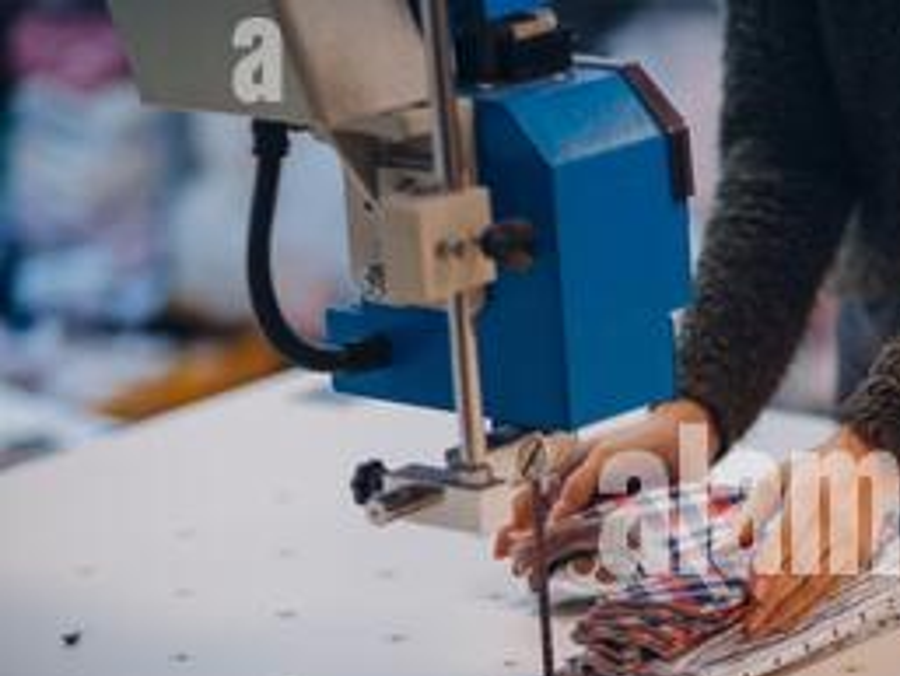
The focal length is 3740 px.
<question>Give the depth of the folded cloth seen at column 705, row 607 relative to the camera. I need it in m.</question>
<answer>2.750 m.</answer>
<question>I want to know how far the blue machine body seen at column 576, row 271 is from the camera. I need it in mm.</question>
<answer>2545 mm.</answer>
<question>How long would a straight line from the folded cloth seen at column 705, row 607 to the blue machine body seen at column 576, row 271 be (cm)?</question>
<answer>32.0 cm.</answer>
